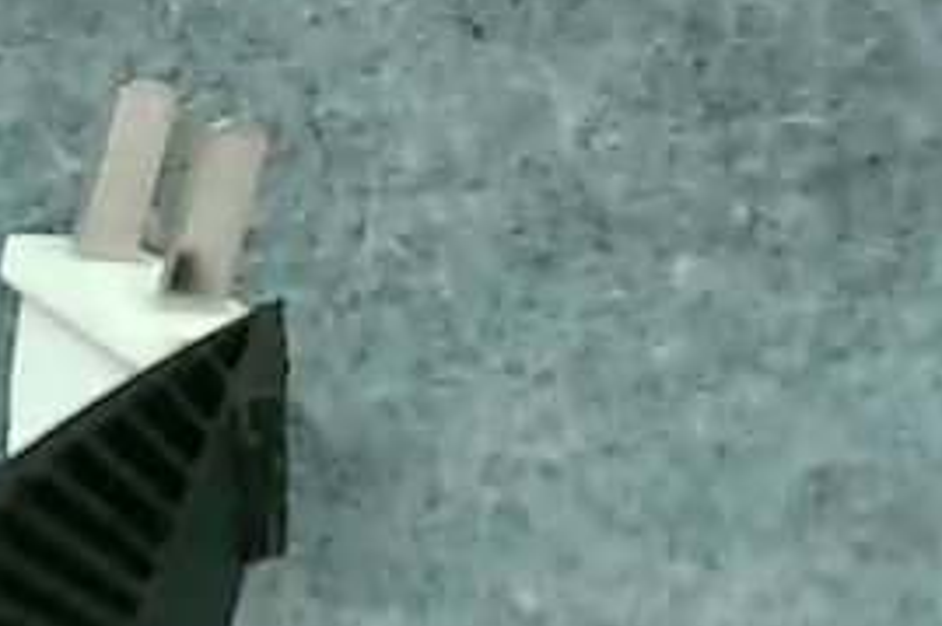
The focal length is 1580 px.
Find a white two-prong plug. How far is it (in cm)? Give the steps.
Location: (106, 306)
Opposite edges: (8, 431), (241, 124)
Span in the image = √((241 - 8)² + (431 - 124)²) = 385 px
True span ≈ 3.2 cm
Depth = focal length × true span / span in the image = 1580 × 3.2 / 385 = 13.1 cm
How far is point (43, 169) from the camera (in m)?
0.137
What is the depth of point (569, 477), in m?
0.132
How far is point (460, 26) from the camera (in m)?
0.134
